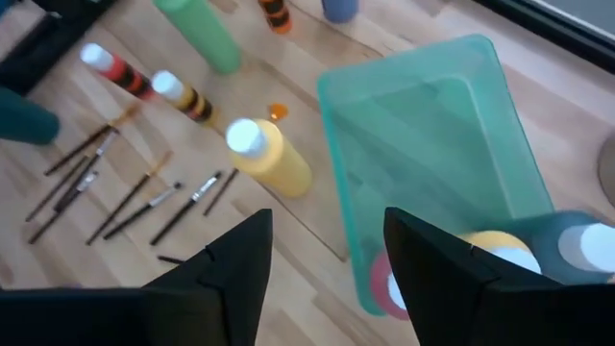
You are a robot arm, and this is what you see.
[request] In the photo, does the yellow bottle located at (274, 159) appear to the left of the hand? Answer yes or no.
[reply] Yes.
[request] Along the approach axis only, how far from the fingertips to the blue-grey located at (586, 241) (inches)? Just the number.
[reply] 2.2
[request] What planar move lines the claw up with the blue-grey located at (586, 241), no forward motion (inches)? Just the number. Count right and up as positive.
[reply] (+5.9, -1.7)
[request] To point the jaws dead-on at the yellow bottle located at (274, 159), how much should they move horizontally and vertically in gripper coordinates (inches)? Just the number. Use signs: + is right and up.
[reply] (-1.5, -1.0)
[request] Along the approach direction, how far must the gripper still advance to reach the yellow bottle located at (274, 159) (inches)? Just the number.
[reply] 6.0
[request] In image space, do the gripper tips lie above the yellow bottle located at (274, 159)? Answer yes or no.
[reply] No.
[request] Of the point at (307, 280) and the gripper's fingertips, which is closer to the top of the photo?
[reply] The gripper's fingertips.
